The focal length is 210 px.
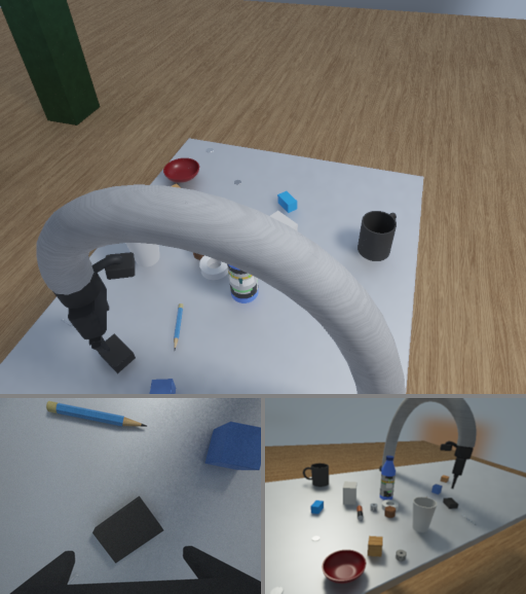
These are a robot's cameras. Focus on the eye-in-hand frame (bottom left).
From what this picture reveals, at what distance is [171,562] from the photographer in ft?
0.764

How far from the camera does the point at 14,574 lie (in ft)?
0.754

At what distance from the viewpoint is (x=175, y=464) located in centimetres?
21.9

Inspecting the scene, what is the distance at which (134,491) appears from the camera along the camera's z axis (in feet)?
0.727

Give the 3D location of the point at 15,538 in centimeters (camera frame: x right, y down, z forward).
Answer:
(-13.0, 4.8, 22.4)

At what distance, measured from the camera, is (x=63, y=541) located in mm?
226

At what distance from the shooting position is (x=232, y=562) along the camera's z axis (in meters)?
0.234

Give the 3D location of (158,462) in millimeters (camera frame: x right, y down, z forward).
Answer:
(29, -36, 218)

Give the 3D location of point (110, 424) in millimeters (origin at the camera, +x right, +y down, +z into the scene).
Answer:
(-21, -74, 212)

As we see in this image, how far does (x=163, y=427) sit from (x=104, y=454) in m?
0.067

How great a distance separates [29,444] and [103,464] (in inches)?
3.24

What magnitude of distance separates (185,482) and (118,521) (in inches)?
3.23

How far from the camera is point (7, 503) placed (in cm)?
21.9

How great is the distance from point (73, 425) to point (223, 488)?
0.170m

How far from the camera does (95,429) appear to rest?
212 mm

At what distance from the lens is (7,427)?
0.686 ft

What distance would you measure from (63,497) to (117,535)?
7.3cm

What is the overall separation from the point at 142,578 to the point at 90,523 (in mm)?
86
